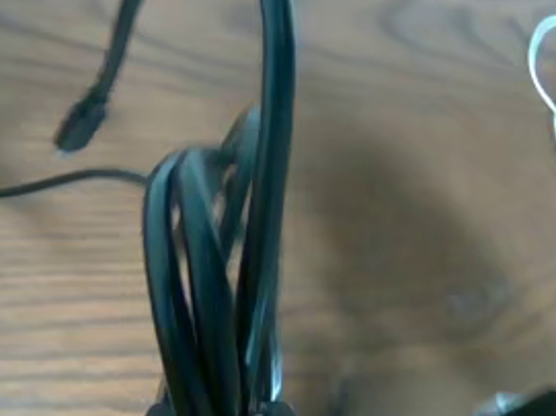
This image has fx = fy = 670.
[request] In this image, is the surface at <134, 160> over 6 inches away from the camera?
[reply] yes
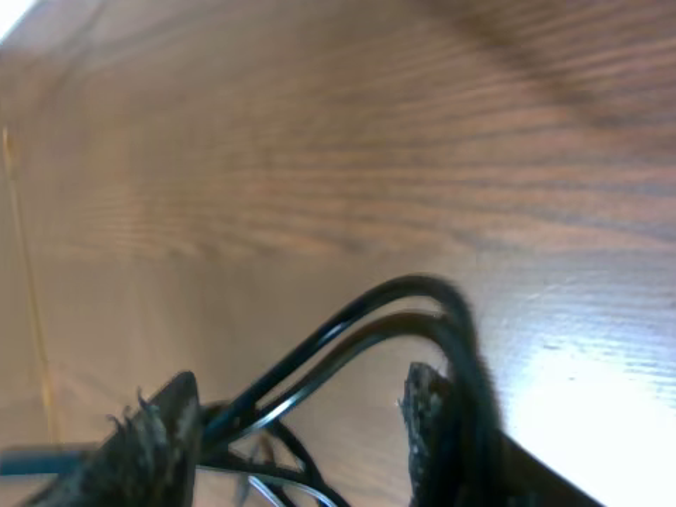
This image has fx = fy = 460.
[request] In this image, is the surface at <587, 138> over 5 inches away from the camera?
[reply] yes
